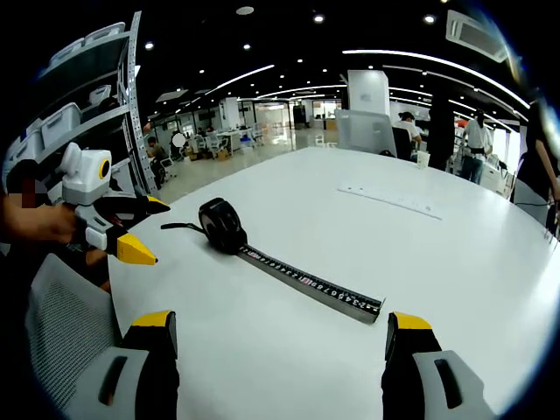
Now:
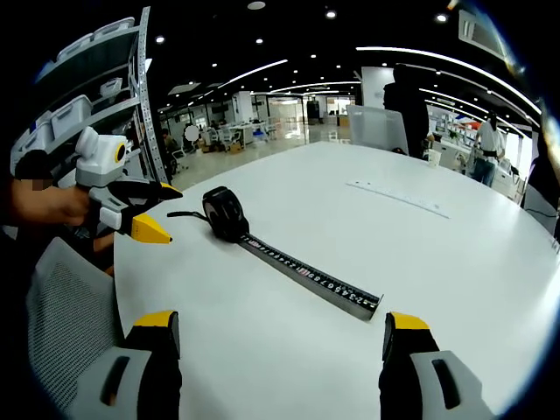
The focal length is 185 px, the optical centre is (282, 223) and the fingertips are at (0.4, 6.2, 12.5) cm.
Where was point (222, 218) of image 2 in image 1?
[220, 230]
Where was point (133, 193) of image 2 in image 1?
[120, 209]
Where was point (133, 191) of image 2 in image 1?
[120, 206]
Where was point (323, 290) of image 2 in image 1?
[326, 297]
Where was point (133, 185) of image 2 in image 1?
[120, 200]
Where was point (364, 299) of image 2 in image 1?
[367, 304]
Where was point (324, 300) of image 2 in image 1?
[326, 306]
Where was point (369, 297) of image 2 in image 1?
[372, 302]
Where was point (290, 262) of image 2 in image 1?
[292, 272]
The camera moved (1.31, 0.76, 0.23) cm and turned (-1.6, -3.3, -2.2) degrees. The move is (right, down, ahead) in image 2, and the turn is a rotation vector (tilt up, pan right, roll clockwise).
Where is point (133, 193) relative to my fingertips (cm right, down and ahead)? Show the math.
Same point in image 1: (120, 209)
Lens distortion: too large to triangulate
Depth by eye ≈ 21.0 cm
Right of the camera ≈ -22.4 cm
Down from the camera ≈ -4.5 cm
Offset = (right, down, depth) − fingertips = (-22.4, -4.5, 21.0) − (0.4, 6.2, 12.5) = (-22.8, -10.7, 8.5) cm
Would closing now pinch that exact spot? no
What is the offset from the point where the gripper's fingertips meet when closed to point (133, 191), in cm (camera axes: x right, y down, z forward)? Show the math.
Same point in image 1: (120, 206)
Lens distortion: too large to triangulate
Depth by eye ≈ 20.8 cm
Right of the camera ≈ -22.2 cm
Down from the camera ≈ -4.8 cm
Offset = (right, down, depth) − fingertips = (-22.2, -4.8, 20.8) − (0.4, 6.2, 12.5) = (-22.6, -11.0, 8.3) cm
Would closing now pinch that exact spot? no
